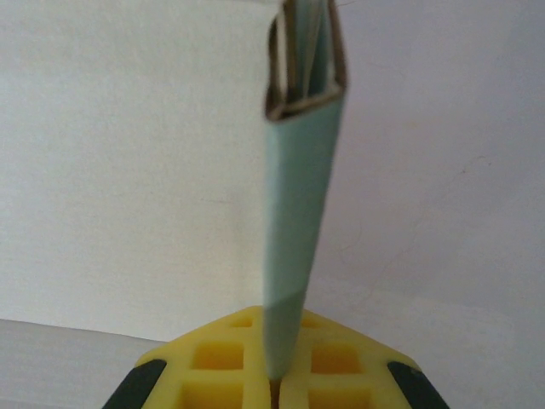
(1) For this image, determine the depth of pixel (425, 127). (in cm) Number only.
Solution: 17.7
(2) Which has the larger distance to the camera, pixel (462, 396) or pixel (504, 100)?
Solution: pixel (504, 100)
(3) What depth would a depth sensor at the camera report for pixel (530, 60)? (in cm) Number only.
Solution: 18.7
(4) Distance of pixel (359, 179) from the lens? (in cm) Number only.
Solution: 16.9
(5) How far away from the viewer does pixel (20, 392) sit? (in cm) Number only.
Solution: 14.5
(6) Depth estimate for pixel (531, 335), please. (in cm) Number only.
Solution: 12.6
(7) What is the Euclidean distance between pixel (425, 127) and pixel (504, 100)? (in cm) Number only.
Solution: 4.5
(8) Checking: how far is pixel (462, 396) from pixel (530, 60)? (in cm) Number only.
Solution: 18.2
